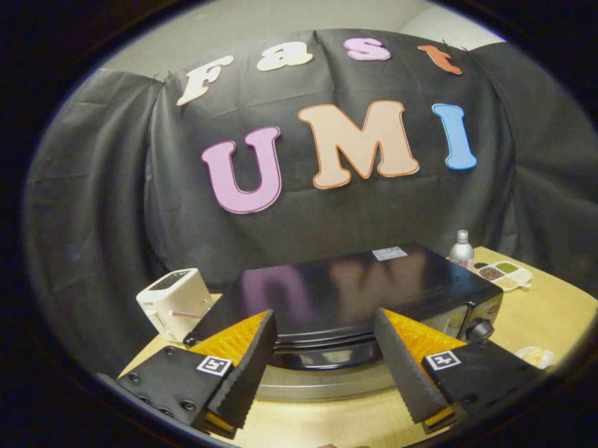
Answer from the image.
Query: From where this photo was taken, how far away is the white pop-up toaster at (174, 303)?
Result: 33.6 cm from the camera.
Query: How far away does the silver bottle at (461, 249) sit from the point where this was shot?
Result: Close to 33.6 cm.
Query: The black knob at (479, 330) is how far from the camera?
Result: Roughly 11.4 cm.
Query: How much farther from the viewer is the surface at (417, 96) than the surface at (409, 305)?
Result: The surface at (417, 96) is farther by 32.0 cm.
